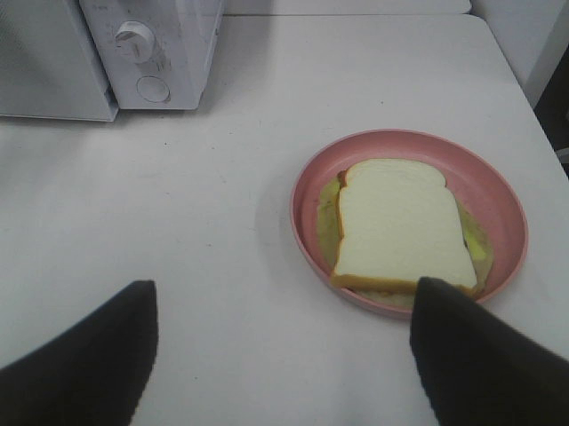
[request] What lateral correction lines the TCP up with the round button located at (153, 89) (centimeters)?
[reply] Left: 13.8 centimetres.
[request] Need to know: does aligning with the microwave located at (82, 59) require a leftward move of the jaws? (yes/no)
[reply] Yes.
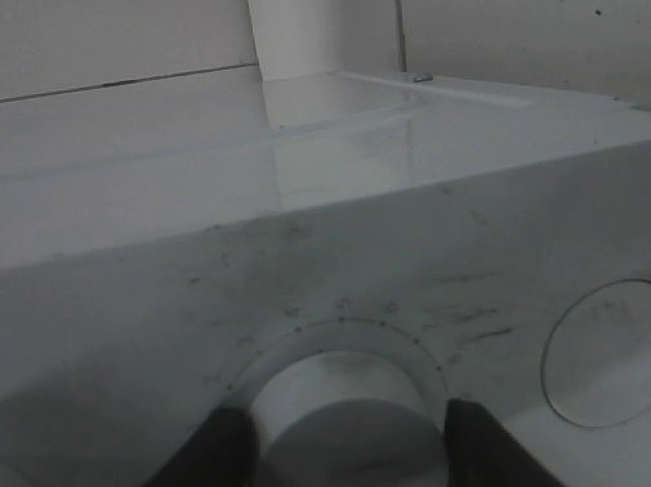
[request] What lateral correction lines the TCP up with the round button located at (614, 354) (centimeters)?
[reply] Right: 6.0 centimetres.
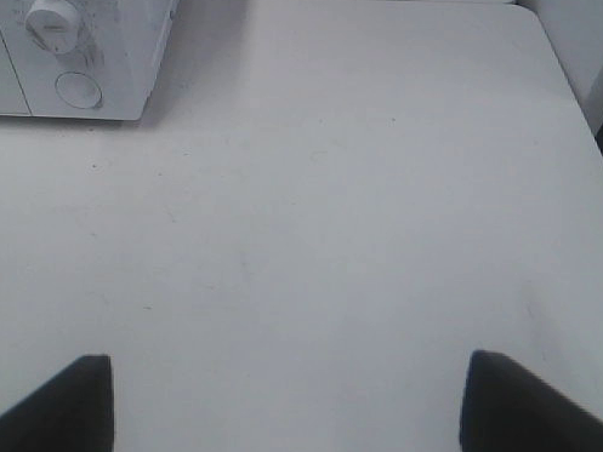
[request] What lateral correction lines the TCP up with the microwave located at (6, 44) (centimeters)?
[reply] Left: 20.5 centimetres.
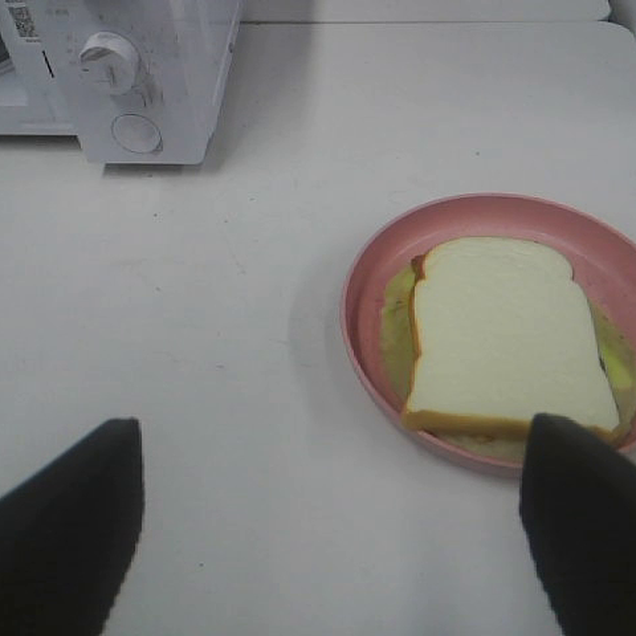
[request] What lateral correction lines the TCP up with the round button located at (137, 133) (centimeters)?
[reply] Left: 13.8 centimetres.
